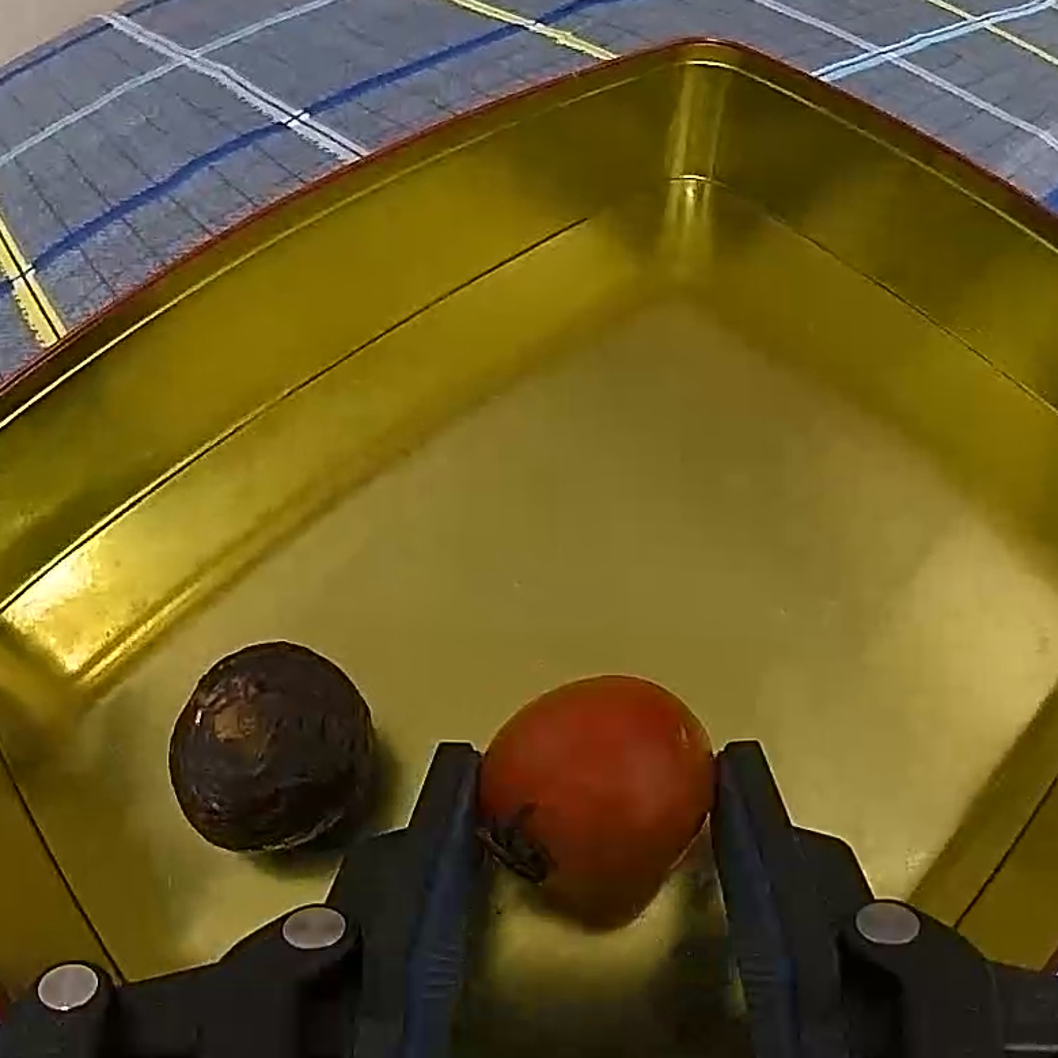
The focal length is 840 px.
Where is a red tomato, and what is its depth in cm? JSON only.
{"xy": [598, 781], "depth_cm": 10.3}
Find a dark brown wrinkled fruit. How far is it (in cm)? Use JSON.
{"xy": [273, 744], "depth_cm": 11.6}
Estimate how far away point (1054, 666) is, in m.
0.153
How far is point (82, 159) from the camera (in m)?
0.244
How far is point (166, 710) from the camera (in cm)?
14.1
